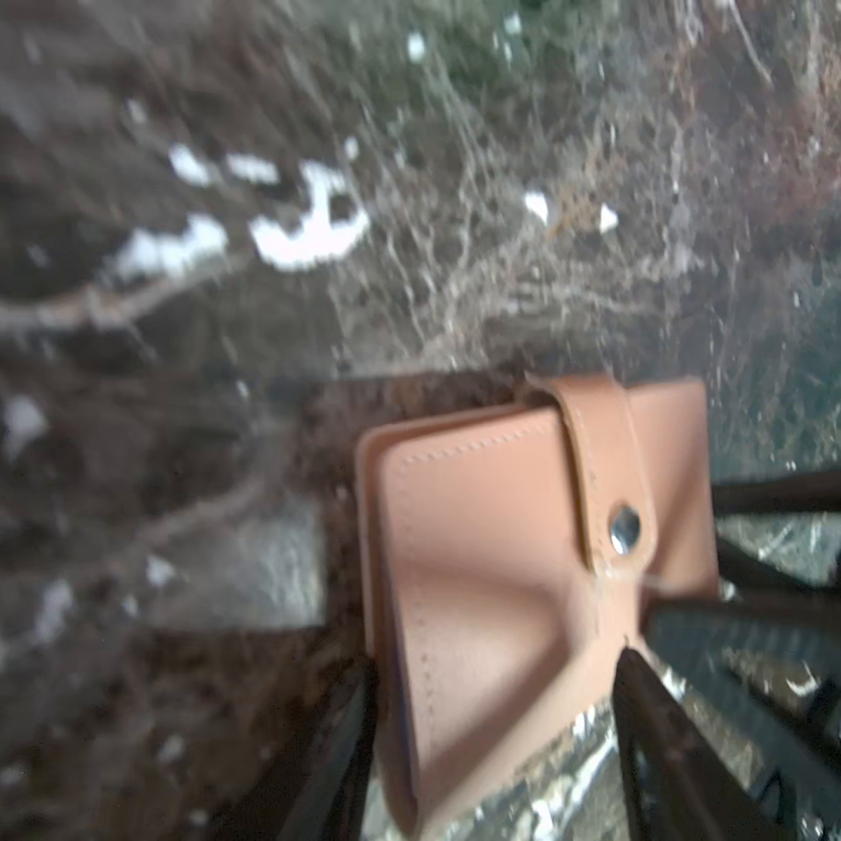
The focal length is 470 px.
How much more forward travel do the fingers need to be level with the tan card holder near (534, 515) in metres? Use a full sentence.
Along the gripper's pointing direction, the tan card holder lies ahead of the fingertips by 0.008 m.

To line the hand up with the tan card holder, how far left or right, and how far up or down in metres? Use a full sentence.
The lateral and vertical move bringing the gripper in line with the tan card holder is 0.008 m right and 0.031 m up.

